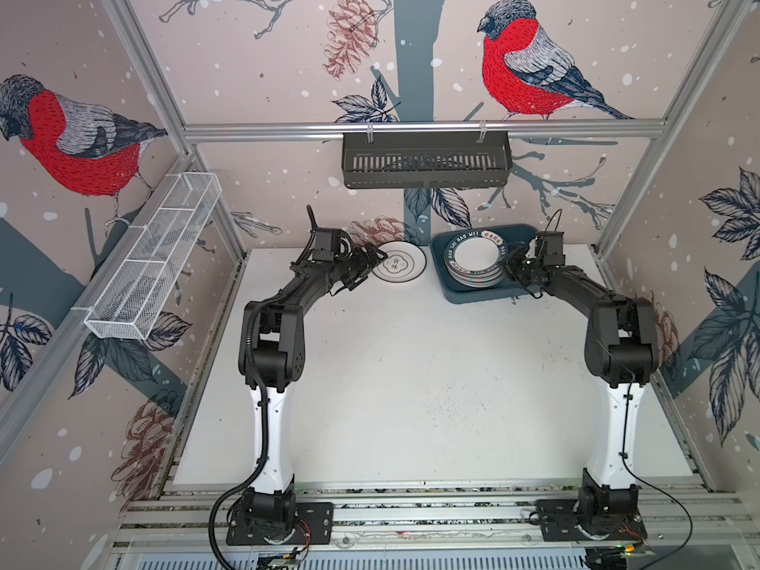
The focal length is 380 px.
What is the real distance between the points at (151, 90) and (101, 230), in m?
0.349
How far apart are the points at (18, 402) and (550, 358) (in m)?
1.023
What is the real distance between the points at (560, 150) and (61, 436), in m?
1.219
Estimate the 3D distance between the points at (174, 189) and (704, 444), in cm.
133.5
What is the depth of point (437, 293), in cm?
110.3
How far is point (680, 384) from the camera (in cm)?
92.1
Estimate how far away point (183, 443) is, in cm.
86.7
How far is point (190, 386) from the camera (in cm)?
98.9
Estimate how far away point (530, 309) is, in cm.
108.4
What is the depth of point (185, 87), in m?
0.883
